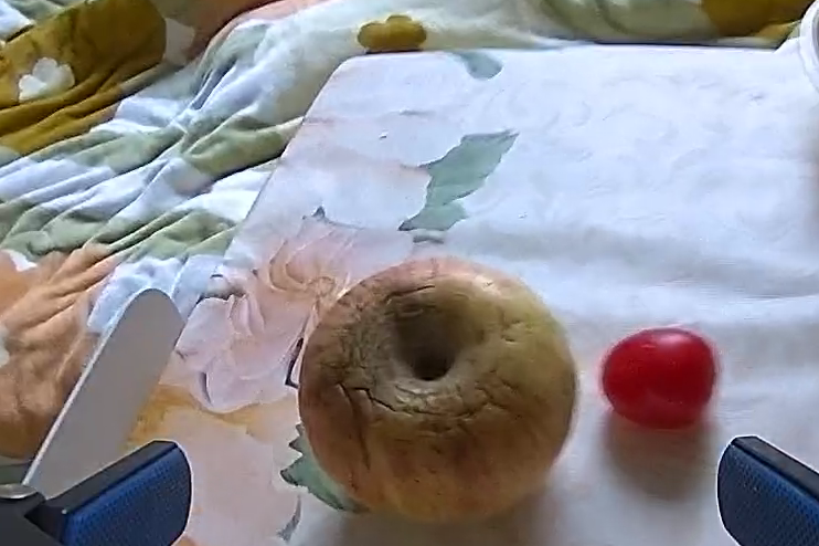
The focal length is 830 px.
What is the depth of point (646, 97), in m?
0.357
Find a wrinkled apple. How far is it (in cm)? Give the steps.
Position in the image: (437, 403)
Edges: (298, 399), (576, 381)
Span in pixels = √((576 − 298)² + (399 − 381)²) = 279 px
Physical span ≈ 6.9 cm
Depth = focal length × physical span ÷ span in pixels = 830 × 6.9 ÷ 279 = 20.5 cm
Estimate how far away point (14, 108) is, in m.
0.808
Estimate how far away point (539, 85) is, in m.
0.378
